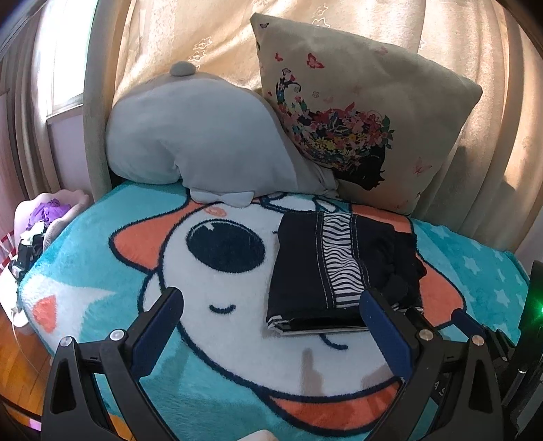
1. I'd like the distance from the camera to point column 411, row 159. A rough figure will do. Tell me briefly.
Somewhere near 277 mm.
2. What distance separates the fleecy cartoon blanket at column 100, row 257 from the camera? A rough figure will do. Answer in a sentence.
It's 204 mm away.
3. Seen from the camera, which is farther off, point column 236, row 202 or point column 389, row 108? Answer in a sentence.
Point column 236, row 202 lies farther out.
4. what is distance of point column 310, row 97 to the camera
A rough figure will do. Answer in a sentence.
Its depth is about 269 mm.
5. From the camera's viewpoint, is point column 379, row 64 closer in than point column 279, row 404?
No.
